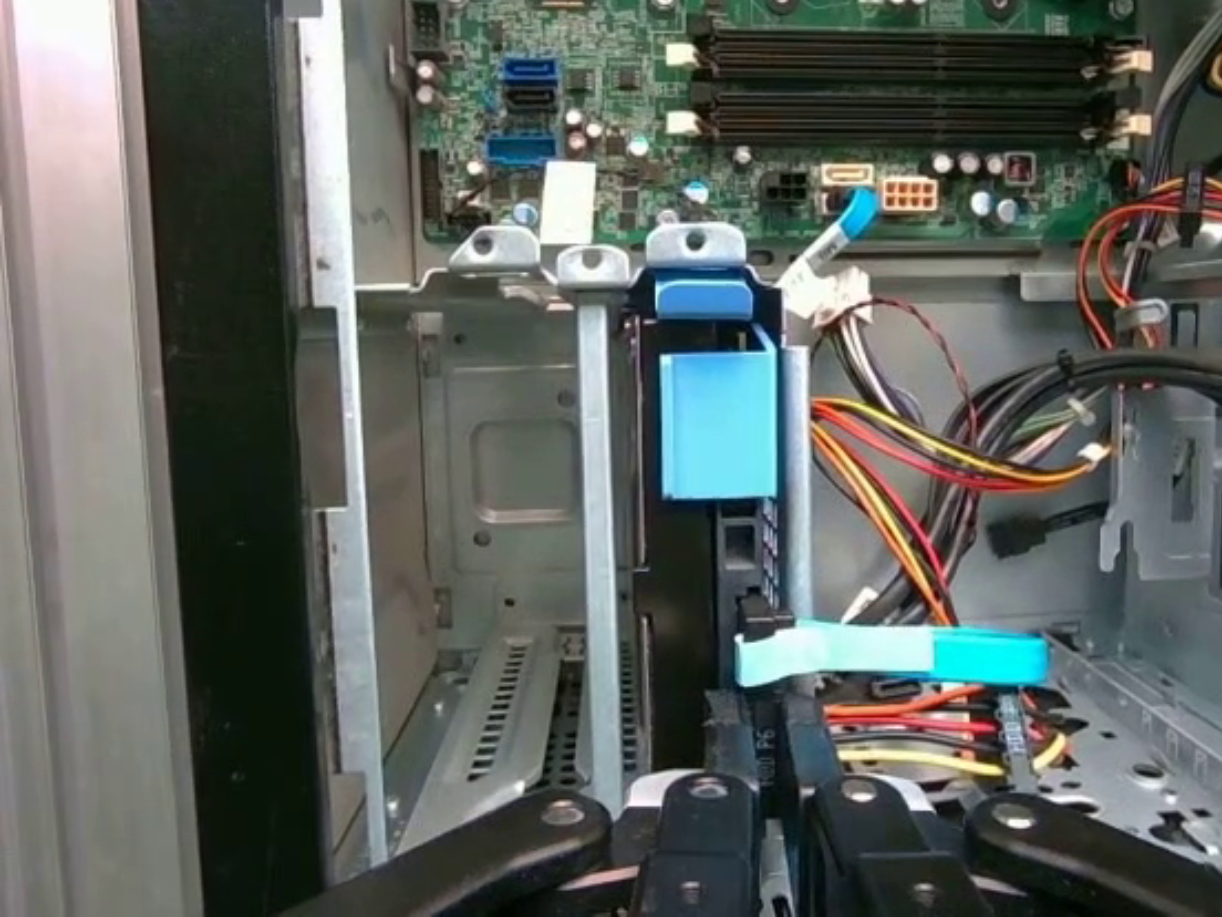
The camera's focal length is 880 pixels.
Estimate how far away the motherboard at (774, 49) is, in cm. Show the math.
Physical span ≈ 23.3 cm
Endpoints: (410, 49), (1136, 49)
Span in the image = 1136 − 410 = 726 px
Distance = focal length × physical span / span in the image = 880 × 23.3 / 726 = 28.2 cm
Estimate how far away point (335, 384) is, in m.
0.14
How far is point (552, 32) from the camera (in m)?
0.28
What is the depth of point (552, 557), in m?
0.31
